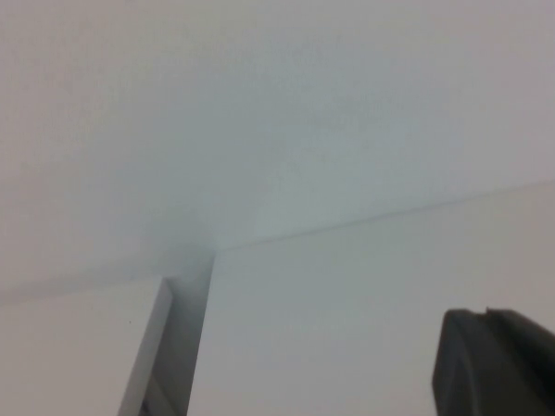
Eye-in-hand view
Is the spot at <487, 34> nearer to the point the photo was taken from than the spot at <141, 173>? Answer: Yes.
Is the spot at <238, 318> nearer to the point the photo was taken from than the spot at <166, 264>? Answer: Yes.
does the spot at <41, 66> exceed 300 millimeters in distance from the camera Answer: Yes.
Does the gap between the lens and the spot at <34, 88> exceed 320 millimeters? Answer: Yes.
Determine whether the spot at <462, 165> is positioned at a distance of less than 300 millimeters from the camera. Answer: No.
